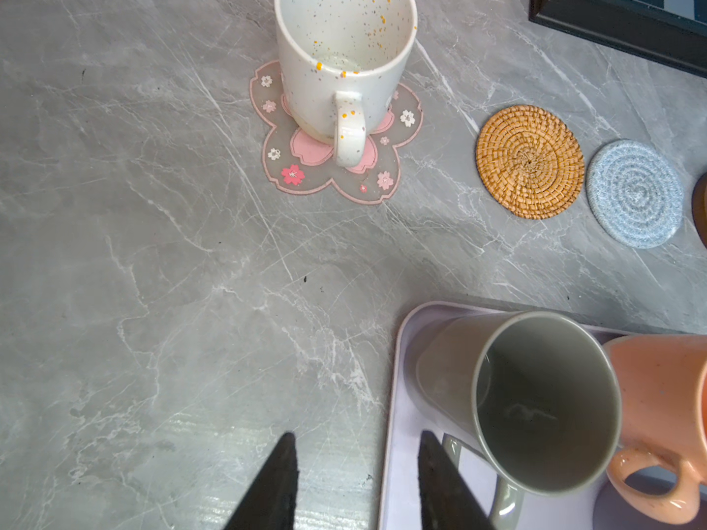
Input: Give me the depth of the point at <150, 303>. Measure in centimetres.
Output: It's 25.2 cm away.
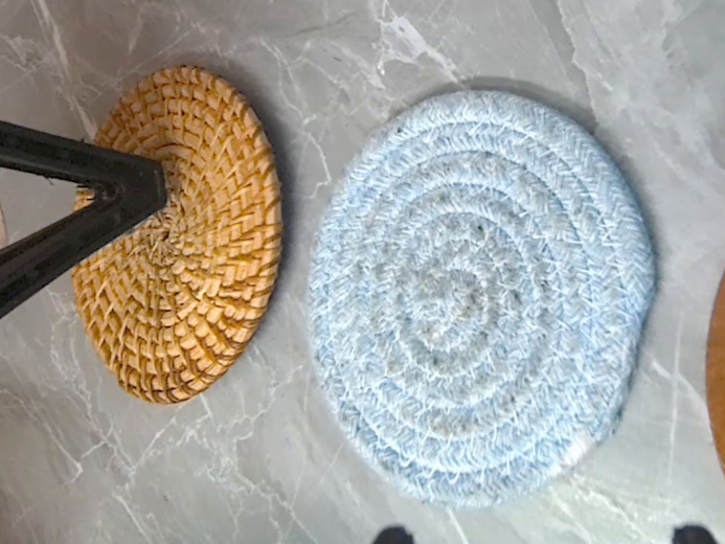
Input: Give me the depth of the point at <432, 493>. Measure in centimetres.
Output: It's 20.3 cm away.
